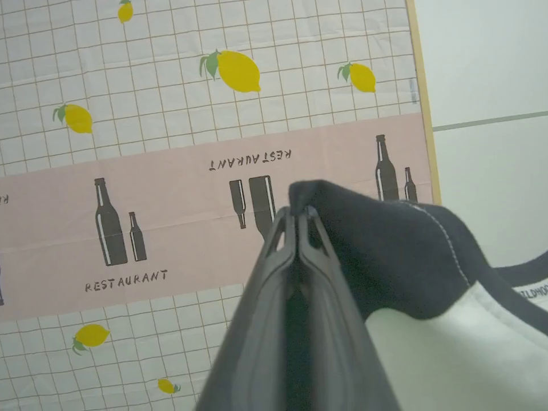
**Need the farther of the spot at pixel (177, 326) and the spot at pixel (498, 96) from the camera.**
The spot at pixel (498, 96)

**How far does the camera sit from the spot at pixel (44, 345)?**
About 60.3 cm

**depth of the spot at pixel (49, 215)**
About 58.0 cm

**Determine whether the spot at pixel (141, 224) is positioned at a distance of less than 20 cm from the camera. Write 1 for yes and 0 for no.**
0

**I'm wondering how far the spot at pixel (498, 96) is from the spot at pixel (44, 345).**
About 131.4 cm

**Say the depth of the spot at pixel (399, 139).**
About 59.2 cm

